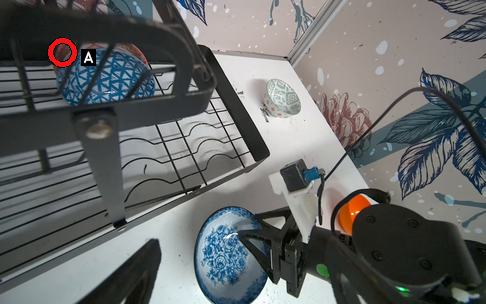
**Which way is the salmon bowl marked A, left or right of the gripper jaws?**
Left

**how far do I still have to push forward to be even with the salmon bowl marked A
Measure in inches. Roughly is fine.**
About 7 inches

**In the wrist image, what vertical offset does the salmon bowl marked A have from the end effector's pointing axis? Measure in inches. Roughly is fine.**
4 inches up

